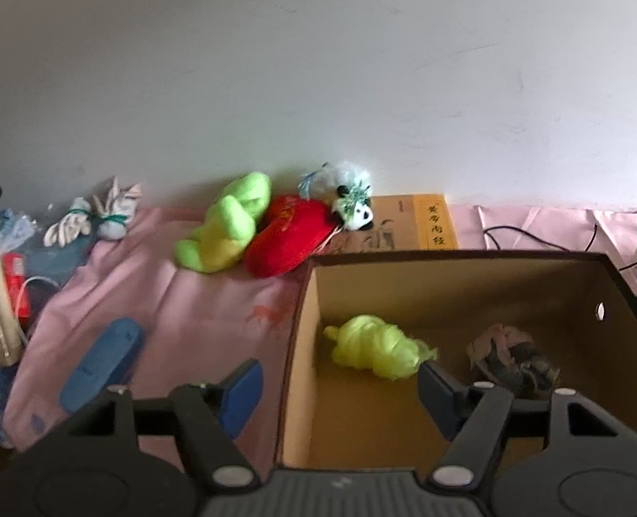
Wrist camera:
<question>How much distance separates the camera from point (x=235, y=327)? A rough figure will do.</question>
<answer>About 45 cm from the camera.</answer>
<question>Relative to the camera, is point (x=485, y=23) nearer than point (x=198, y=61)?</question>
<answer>yes</answer>
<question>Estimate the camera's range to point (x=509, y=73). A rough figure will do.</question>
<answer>Around 45 cm.</answer>
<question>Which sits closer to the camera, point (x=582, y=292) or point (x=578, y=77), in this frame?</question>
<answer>Going with point (x=582, y=292).</answer>
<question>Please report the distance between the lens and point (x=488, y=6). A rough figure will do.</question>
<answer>Estimated at 40 cm.</answer>
